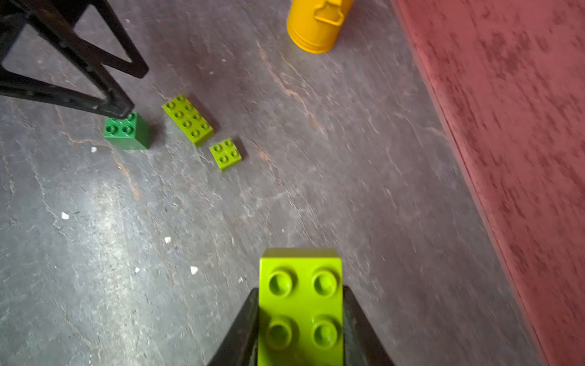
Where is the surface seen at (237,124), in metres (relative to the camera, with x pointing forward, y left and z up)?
(0.327, 0.082, 0.082)

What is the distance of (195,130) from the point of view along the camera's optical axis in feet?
0.960

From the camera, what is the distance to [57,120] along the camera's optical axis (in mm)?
279

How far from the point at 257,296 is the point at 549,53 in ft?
1.466

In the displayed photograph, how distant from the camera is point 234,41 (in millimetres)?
353

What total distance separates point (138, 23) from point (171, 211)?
271 mm

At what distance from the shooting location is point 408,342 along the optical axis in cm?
31.8

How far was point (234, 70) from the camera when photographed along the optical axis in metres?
0.344

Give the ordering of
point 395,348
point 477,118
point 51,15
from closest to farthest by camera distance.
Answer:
point 51,15 < point 395,348 < point 477,118

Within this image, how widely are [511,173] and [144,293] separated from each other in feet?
1.837

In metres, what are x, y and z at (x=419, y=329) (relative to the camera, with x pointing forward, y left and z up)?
(0.325, -0.189, -0.202)

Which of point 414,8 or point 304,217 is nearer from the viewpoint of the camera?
point 304,217

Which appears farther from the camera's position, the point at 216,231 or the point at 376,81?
the point at 376,81

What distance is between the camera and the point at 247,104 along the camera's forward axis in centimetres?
33.7

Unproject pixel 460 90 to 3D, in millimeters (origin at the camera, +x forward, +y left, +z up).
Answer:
(395, -311, 160)

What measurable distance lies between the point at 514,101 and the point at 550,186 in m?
0.128

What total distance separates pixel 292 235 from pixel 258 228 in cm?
4.9

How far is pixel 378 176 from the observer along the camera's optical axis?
36.0 centimetres

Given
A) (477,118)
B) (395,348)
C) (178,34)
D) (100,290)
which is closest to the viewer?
(100,290)

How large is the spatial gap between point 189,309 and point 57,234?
0.560 feet

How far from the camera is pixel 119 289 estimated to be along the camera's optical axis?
0.260 m

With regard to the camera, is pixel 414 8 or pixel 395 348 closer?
pixel 395 348

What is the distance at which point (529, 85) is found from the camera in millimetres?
302
